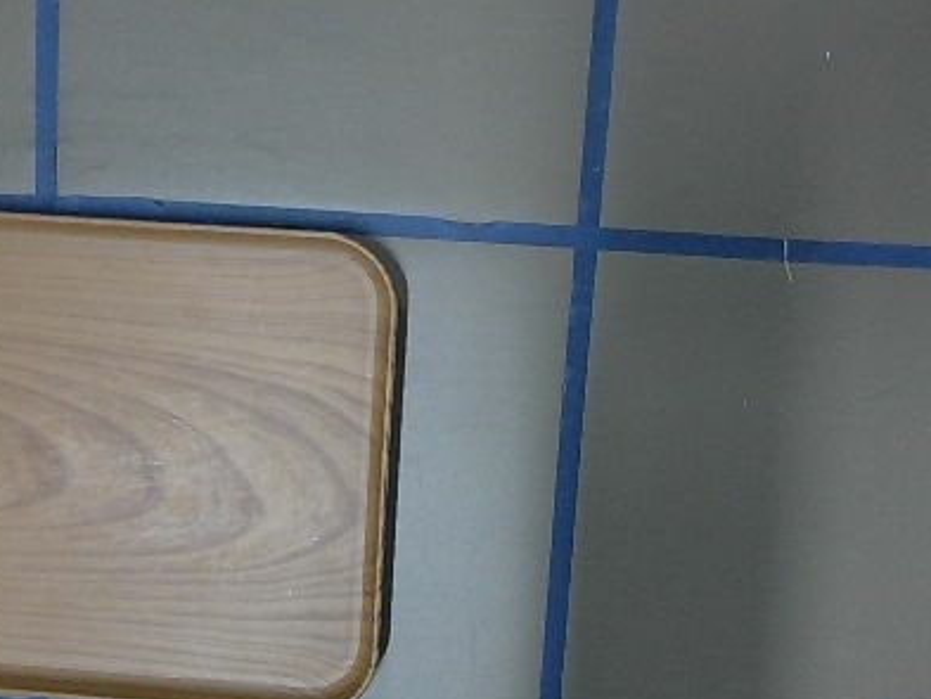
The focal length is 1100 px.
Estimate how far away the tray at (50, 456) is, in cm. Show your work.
Actual size ≈ 22.5 cm
Edge pixels: (35, 692), (65, 219)
Apparent size = √((65 - 35)² + (692 - 219)²) = 474 px
Depth = focal length · actual size / apparent size = 1100 · 22.5 / 474 = 52.2 cm
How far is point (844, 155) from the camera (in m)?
0.476
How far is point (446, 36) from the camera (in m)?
0.478
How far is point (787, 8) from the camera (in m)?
0.470
